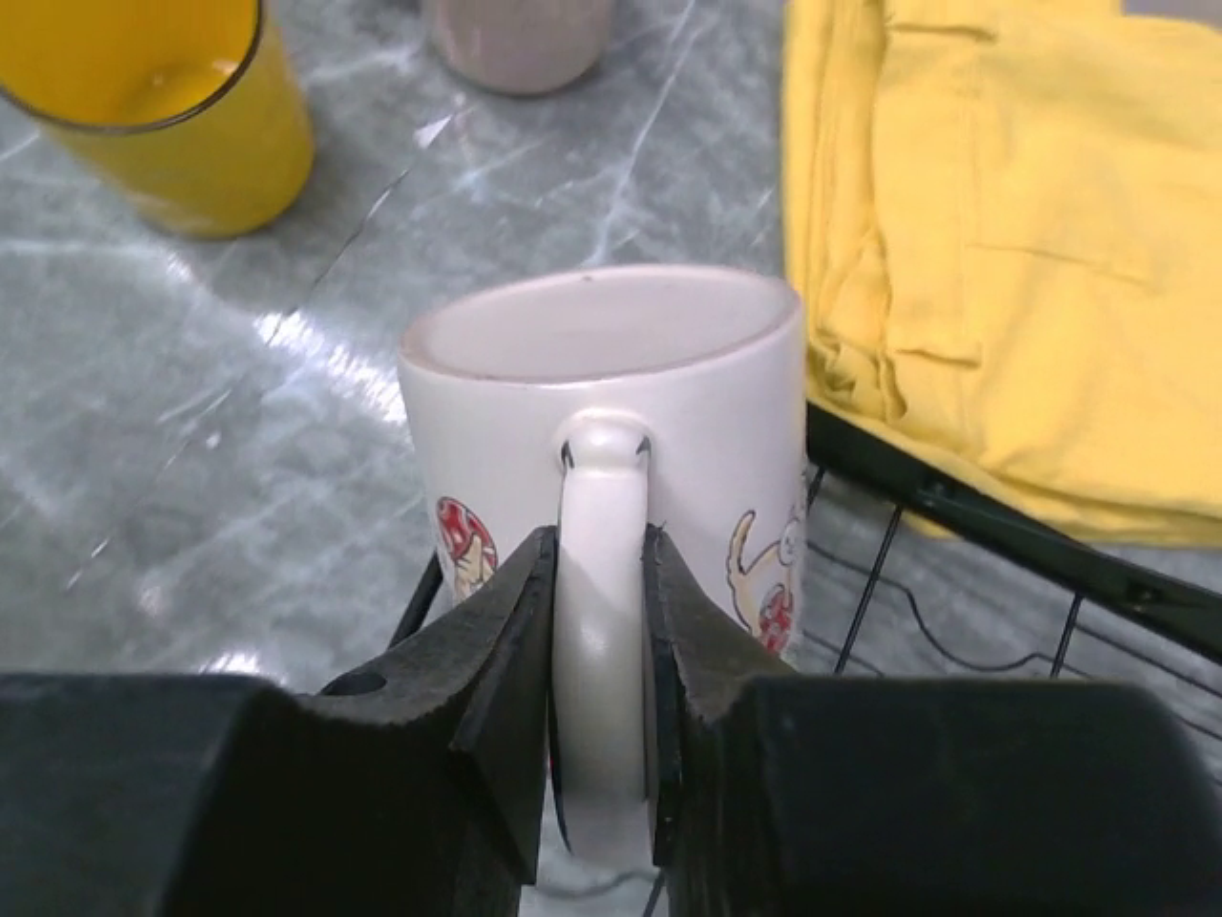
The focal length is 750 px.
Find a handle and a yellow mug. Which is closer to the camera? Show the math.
Handle: at (604, 495), depth ≈ 13.7 cm
Yellow mug: at (172, 94), depth ≈ 30.1 cm
Depths: 13.7 < 30.1
Closer to the camera: handle
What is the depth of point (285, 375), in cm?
30.8
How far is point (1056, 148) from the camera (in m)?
0.347
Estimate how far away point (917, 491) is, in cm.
28.7
